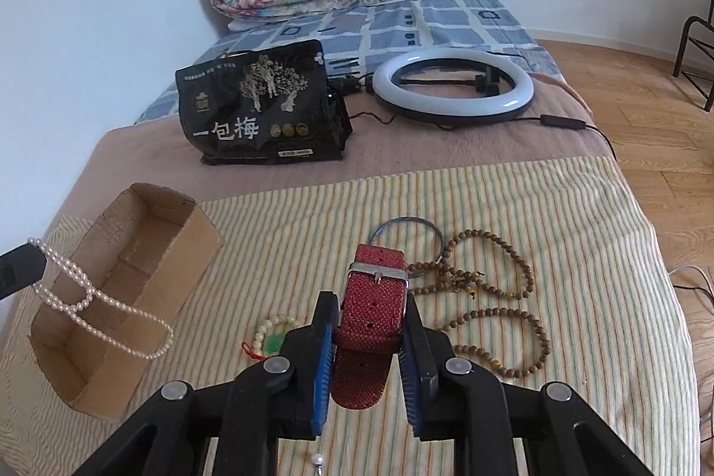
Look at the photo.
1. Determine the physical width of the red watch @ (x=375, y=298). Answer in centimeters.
1.9 cm
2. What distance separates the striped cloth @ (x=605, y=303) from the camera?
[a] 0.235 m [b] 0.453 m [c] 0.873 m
[a] 0.235 m
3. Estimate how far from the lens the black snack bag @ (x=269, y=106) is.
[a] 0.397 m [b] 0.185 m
[a] 0.397 m
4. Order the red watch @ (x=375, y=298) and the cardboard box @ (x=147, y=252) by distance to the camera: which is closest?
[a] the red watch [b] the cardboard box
[a] the red watch
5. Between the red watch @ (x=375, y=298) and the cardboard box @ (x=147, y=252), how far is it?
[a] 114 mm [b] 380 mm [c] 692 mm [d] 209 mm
[b] 380 mm
